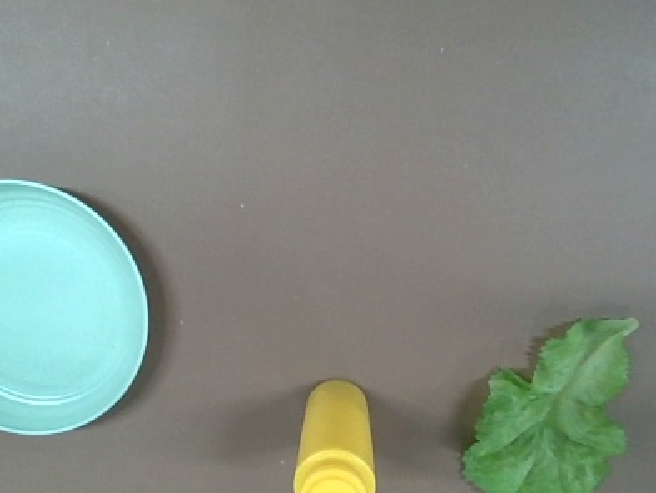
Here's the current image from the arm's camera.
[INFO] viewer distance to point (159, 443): 0.509 metres
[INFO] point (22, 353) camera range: 0.495 metres
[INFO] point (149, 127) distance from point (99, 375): 0.195 metres
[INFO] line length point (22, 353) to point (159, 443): 0.130 metres
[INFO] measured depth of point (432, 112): 0.469 metres
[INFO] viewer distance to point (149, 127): 0.477 metres
